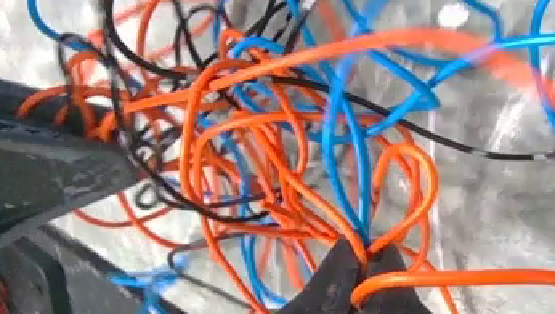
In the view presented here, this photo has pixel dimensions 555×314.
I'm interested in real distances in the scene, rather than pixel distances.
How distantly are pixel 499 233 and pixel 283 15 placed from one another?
86mm

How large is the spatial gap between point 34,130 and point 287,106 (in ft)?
0.190

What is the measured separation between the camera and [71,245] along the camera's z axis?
1.235 ft

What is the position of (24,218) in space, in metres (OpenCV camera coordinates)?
(-0.061, 0.015, 0.184)

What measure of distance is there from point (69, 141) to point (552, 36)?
11.2 cm

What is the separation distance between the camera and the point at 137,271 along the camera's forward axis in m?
0.320

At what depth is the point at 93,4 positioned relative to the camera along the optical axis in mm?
285

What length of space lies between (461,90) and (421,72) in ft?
0.039

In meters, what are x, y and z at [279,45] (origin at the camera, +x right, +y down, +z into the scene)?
(0.001, -0.030, 0.189)

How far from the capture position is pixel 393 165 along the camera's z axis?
0.177m

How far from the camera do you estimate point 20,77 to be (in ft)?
1.197

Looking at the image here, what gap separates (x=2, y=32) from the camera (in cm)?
36.6

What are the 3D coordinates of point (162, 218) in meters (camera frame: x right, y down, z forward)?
(-0.044, 0.025, 0.288)

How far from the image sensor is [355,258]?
128 millimetres

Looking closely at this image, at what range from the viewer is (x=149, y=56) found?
0.261 meters

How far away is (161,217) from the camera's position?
0.288m

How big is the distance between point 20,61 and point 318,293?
11.37 inches
